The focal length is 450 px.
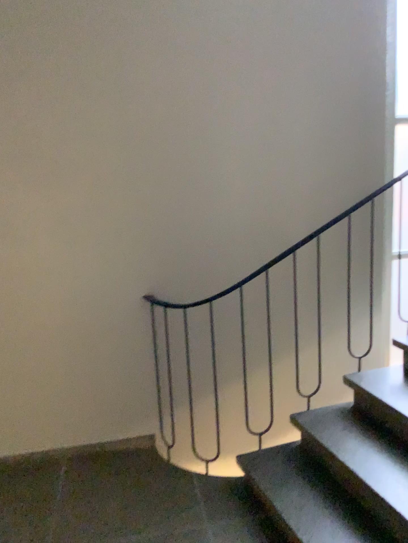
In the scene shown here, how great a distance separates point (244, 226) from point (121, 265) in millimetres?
721

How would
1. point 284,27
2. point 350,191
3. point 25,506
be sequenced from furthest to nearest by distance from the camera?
point 350,191 > point 284,27 > point 25,506

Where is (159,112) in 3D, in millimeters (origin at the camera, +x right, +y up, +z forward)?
(-229, 803, 2352)

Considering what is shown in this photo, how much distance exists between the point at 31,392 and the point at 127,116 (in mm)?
1568

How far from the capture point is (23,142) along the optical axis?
2.25m

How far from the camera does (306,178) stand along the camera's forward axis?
257cm

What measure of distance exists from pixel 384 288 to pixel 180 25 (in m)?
1.77

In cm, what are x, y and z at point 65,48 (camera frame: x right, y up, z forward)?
(-68, 107, 222)

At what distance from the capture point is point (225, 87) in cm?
240

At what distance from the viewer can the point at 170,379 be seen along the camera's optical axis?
8.52ft

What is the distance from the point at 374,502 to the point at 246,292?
122 centimetres

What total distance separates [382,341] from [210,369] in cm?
98

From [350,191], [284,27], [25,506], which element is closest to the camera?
[25,506]

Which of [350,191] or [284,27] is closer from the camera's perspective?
[284,27]

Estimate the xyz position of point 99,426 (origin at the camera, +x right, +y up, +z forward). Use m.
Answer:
(-0.59, -0.91, 2.55)

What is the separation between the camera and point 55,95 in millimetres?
2242

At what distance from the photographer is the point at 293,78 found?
2461mm

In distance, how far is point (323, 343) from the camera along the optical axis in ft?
9.00

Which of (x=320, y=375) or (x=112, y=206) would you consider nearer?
(x=112, y=206)

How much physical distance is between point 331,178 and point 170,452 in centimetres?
186

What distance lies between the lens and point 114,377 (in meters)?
2.54

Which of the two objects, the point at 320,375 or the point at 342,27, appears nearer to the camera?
the point at 342,27

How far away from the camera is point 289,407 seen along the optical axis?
2.79 m
